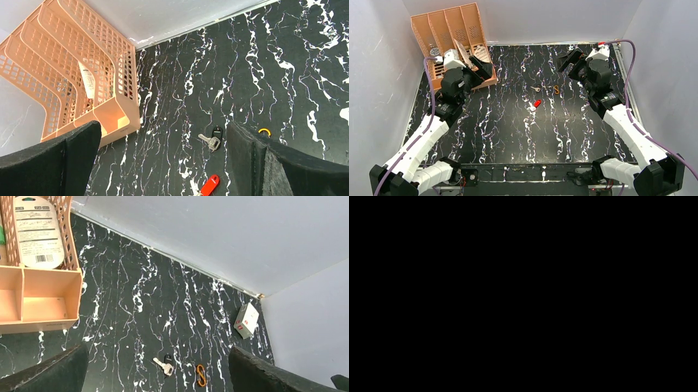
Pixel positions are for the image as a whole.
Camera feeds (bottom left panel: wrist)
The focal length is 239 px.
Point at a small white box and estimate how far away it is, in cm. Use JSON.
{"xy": [247, 320], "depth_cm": 72.2}
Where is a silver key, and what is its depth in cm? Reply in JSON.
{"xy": [164, 366], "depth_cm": 50.6}
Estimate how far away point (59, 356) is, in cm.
12.0
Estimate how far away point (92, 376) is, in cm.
40.8
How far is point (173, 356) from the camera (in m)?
0.536
